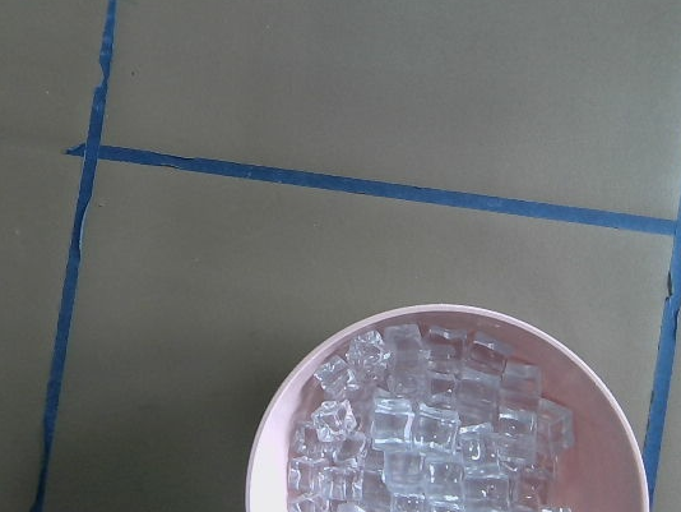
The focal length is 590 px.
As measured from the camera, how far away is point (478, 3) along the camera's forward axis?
0.396 m

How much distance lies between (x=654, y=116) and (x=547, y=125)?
0.224ft

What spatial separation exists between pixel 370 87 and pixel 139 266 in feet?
0.665

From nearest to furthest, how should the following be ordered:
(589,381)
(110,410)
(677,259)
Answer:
(589,381) < (677,259) < (110,410)

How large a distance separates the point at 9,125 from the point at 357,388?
0.310 metres

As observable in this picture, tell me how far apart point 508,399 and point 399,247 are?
0.389 feet

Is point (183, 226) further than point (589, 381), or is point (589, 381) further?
point (183, 226)

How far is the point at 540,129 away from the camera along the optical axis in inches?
15.47

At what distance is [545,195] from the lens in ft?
1.289

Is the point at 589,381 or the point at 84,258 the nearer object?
the point at 589,381

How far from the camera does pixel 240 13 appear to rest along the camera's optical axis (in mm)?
406

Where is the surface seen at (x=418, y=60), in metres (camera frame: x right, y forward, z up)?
(0.053, 0.398, 0.132)

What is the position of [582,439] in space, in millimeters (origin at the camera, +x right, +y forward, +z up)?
(138, 342, -105)

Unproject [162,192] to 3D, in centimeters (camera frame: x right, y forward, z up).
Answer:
(-12.5, 41.0, 4.5)

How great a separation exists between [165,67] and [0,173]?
5.59 inches

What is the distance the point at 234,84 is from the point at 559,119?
0.725 ft

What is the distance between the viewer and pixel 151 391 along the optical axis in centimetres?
41.0

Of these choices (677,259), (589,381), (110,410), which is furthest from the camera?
(110,410)

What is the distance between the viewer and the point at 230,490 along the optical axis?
406mm

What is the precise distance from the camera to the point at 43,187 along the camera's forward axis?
415 millimetres

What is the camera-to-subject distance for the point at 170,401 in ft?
1.343

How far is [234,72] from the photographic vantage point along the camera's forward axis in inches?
16.01
